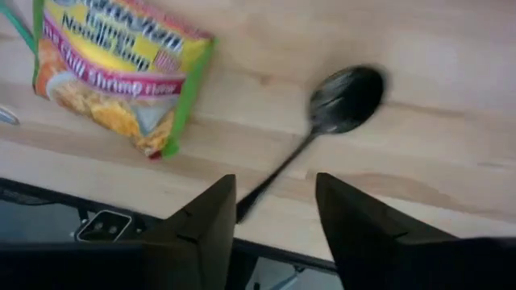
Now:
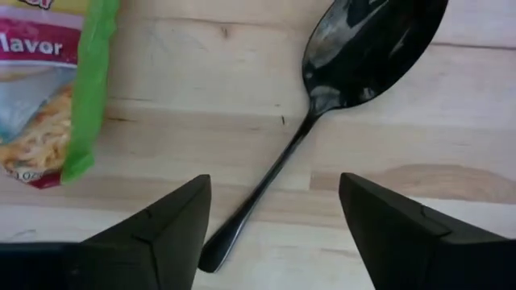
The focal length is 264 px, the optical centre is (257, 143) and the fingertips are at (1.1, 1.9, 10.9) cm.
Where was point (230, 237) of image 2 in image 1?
[252, 204]
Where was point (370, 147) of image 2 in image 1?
[346, 159]
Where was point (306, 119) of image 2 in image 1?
[308, 137]
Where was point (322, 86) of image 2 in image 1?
[319, 119]
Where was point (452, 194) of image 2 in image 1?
[399, 195]
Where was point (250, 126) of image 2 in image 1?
[272, 137]
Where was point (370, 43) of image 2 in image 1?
[348, 98]
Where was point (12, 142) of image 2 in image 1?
[146, 136]
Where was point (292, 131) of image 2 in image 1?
[298, 143]
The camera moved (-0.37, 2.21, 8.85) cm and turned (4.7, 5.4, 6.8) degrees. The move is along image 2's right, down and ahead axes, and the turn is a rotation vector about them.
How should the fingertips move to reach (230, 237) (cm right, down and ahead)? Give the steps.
Match in image 1: (252, 204)
Lens distortion: small
Without the rotation = (252, 204) rotated by (-4.7, -5.4, -6.8) degrees = (235, 229)
Disparity in y = 229 - 237 = -8 px, too small to triangulate
Depth by eye ≈ 17.3 cm
Right of the camera = (x - centre x) · depth / focal length = (230 - 257) · 17.3 / 264 = -1.8 cm
Down from the camera = (y - centre y) · depth / focal length = (237 - 143) · 17.3 / 264 = 6.2 cm
Offset = (right, down, depth) - fingertips = (-1.8, 6.2, 17.3) - (1.1, 1.9, 10.9) = (-2.9, 4.3, 6.4) cm
Would closing now pinch that exact spot? no
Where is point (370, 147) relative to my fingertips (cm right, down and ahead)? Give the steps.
Match in image 1: (346, 159)
Lens distortion: small
Without the rotation = (346, 159) rotated by (-4.7, -5.4, -6.8) degrees = (322, 171)
Disparity in x = 322 - 370 = -48 px
Pixels from centre = 322 - 257 = 65 px
Depth = (focal length · move right - pixels from centre · move ahead) / disparity = (264 · (-0.37) - 65 · 8.85) / (-48) = (-97.68 - 575.25) / (-48) = -672.93 / (-48) = 14.0 cm
Right of the camera = (x - centre x) · depth / focal length = (370 - 257) · 14.0 / 264 = 6.0 cm
Down from the camera = (y - centre y) · depth / focal length = (147 - 143) · 14.0 / 264 = 0.2 cm
Offset = (right, down, depth) - fingertips = (6.0, 0.2, 14.0) - (1.1, 1.9, 10.9) = (4.9, -1.7, 3.1) cm
Would closing now pinch that exact spot? no
